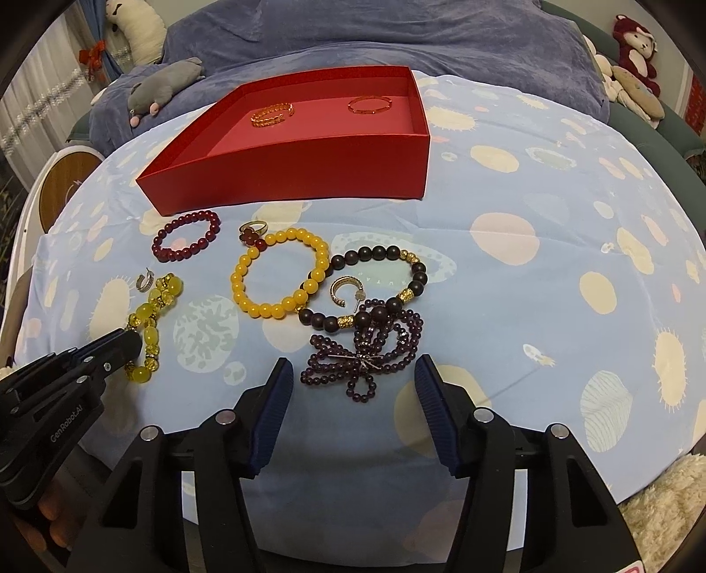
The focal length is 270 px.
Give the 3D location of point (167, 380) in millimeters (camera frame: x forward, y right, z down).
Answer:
(128, -110, 49)

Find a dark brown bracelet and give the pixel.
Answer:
[380,287]

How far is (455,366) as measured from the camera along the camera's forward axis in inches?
4.72

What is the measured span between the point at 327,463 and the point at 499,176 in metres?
0.234

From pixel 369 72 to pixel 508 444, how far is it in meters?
0.392

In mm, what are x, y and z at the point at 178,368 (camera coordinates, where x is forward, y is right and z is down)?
(132, -102, 42)

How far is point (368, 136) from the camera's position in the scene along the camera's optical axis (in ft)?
0.451

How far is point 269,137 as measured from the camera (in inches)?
10.01

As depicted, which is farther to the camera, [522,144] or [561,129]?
[561,129]

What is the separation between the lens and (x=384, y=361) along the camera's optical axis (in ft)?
0.404

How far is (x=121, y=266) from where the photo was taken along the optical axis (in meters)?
0.183

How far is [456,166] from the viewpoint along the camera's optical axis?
0.644 ft

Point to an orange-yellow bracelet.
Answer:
(280,278)

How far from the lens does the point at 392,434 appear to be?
108 millimetres

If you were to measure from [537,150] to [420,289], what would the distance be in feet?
0.763

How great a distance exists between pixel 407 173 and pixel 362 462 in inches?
6.39

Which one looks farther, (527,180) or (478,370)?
(527,180)

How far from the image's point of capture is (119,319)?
0.503 ft

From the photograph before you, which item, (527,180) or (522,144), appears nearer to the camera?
(527,180)

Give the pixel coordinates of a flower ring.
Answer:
(253,232)
